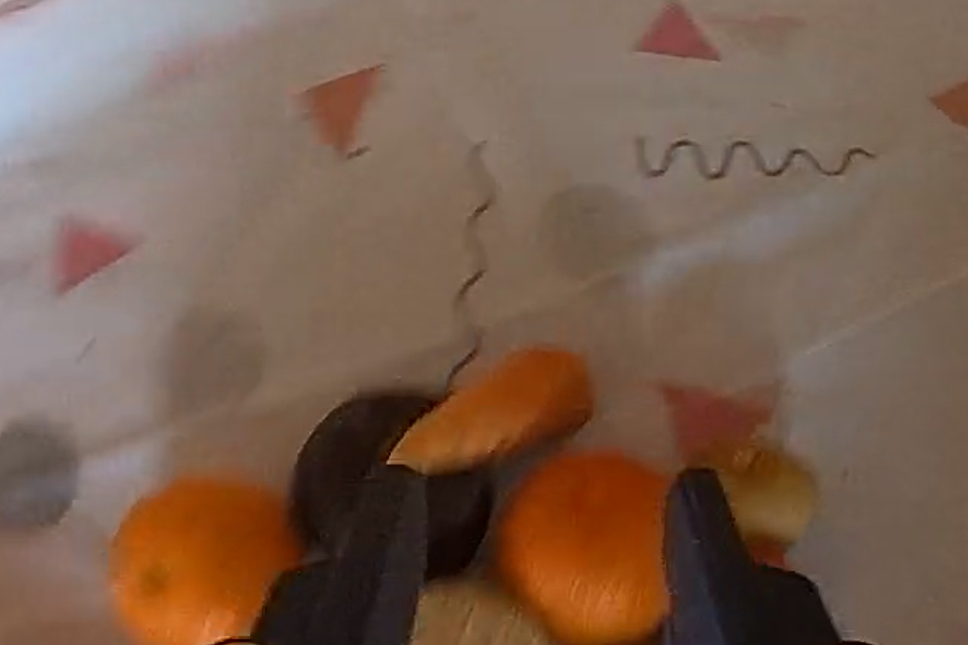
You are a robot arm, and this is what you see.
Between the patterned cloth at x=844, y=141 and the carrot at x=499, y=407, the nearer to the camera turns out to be the carrot.
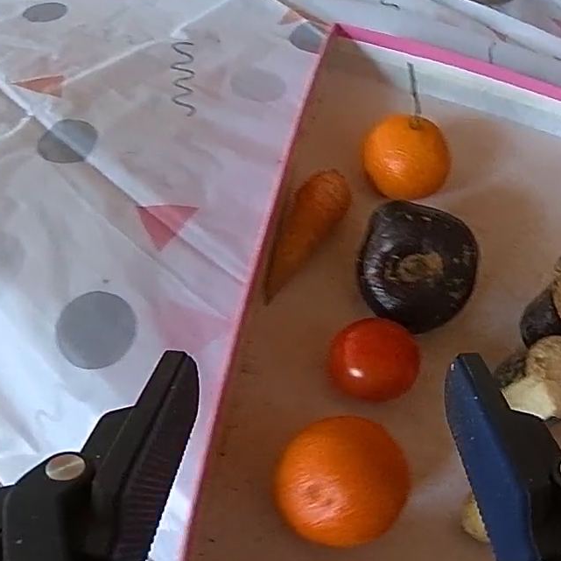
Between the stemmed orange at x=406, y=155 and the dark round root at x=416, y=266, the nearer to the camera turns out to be the dark round root.
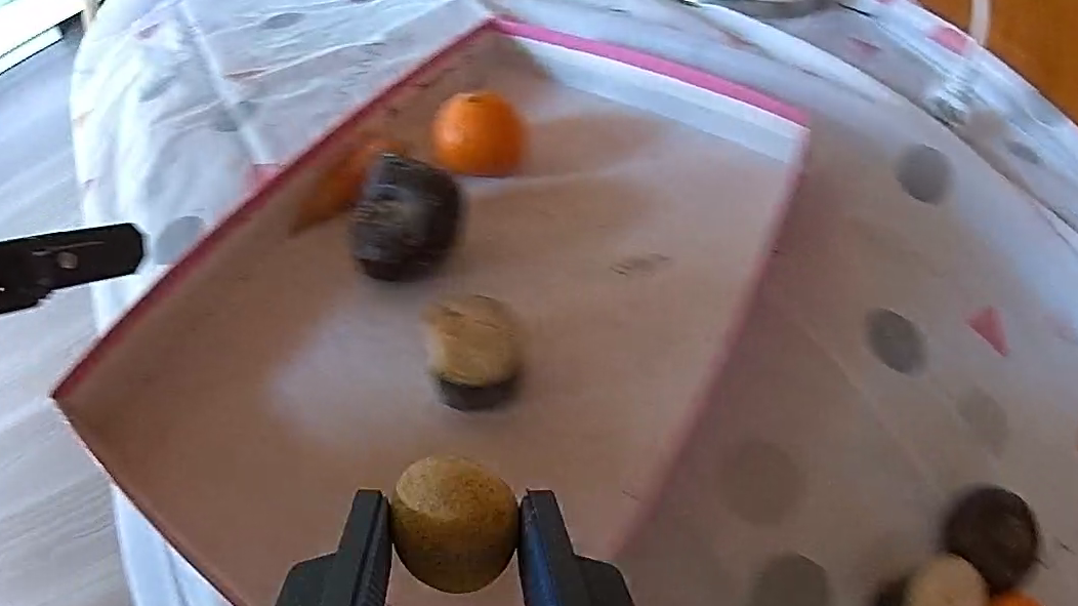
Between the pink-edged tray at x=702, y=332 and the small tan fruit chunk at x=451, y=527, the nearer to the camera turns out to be the small tan fruit chunk.
